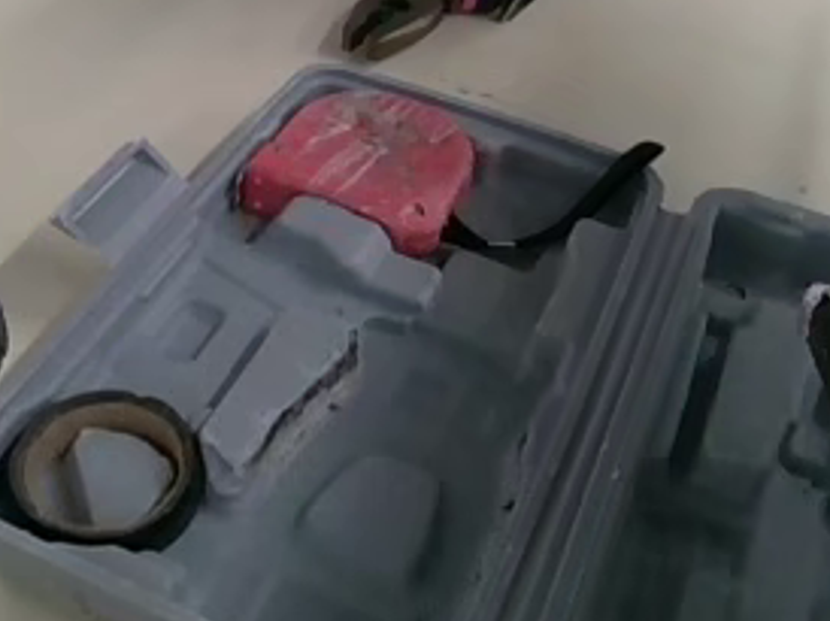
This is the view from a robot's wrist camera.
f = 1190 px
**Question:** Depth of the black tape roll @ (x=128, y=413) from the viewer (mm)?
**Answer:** 280 mm

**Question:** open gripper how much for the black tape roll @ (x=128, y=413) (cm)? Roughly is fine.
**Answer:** 5 cm

